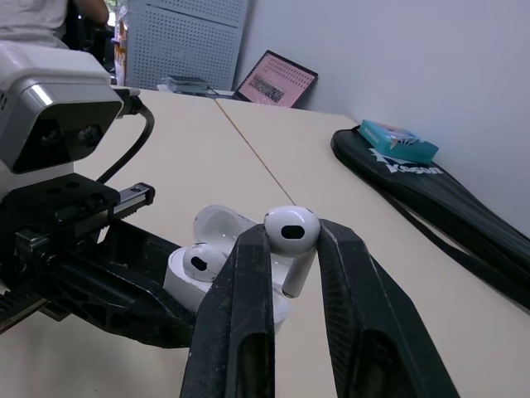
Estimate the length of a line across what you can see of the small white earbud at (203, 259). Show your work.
Real size ≈ 1.4 cm
Endpoints: (192, 277), (212, 246)
Apparent size = √((212 - 192)² + (277 - 246)²) = 37 px
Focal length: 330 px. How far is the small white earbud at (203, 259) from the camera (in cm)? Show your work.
Depth = focal length × real size / apparent size = 330 × 1.4 / 37 = 12.5 cm
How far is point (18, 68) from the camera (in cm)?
10.8
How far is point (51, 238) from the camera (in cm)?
12.7
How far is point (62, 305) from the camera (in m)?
0.136
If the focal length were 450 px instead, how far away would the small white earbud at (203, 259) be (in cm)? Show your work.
Depth = focal length × real size / apparent size = 450 × 1.4 / 37 = 17.0 cm
